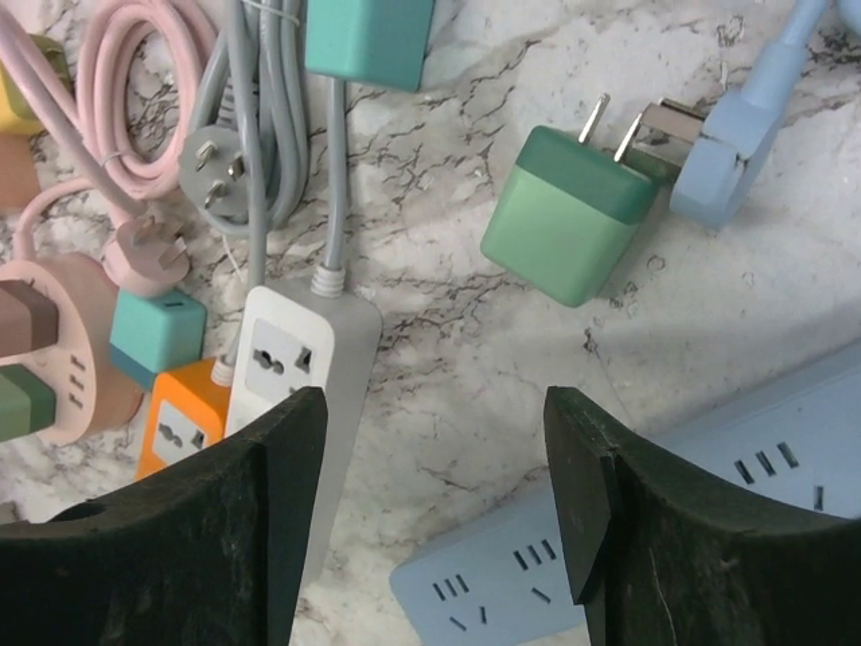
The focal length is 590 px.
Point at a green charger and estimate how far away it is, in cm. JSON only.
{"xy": [575, 202], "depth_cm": 17.6}
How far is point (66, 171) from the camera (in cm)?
33.0
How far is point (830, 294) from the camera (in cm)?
17.3
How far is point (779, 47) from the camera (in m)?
0.14
